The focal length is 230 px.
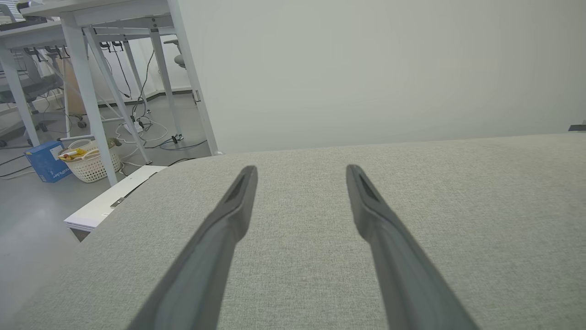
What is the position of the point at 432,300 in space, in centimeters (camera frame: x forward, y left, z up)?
(5.2, -3.3, -3.5)

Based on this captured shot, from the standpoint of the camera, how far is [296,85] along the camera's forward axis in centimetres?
65.1

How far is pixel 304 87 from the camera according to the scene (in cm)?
65.3

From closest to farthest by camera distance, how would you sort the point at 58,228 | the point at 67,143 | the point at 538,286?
the point at 538,286 → the point at 58,228 → the point at 67,143

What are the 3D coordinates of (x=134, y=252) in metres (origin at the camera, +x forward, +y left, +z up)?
(0.277, 0.202, -0.122)

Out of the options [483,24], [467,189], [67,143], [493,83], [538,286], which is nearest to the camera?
[538,286]

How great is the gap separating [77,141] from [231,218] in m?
1.755

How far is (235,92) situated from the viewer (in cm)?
67.9

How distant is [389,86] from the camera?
632 millimetres

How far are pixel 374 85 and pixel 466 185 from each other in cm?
39.9

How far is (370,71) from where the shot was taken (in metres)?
0.616

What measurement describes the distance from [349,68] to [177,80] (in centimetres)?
279.7

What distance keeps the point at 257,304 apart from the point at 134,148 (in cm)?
170.9

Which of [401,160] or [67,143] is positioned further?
[67,143]

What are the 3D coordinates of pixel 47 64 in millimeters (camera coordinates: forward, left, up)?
(1824, 2148, 802)

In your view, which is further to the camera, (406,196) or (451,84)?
(451,84)

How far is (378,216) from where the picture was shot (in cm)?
7.5

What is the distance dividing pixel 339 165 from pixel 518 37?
0.603m

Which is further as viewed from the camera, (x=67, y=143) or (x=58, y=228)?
(x=67, y=143)

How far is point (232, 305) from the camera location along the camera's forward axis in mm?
212

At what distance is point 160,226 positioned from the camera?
313 millimetres

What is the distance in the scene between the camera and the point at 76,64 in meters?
0.799

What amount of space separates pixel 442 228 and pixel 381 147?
22.5 cm
